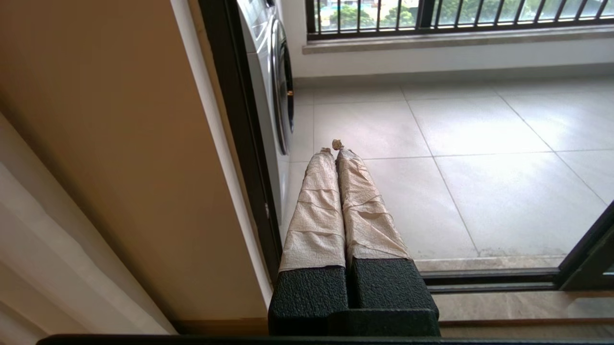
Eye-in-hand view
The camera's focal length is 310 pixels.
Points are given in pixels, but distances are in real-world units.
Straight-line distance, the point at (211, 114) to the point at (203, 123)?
Roughly 0.1 feet
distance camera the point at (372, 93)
Roughly 6.5 feet
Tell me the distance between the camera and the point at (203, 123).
Roughly 1.5 feet
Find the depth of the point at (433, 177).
Roughly 4.7 feet
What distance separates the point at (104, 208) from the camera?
Roughly 1.9 feet
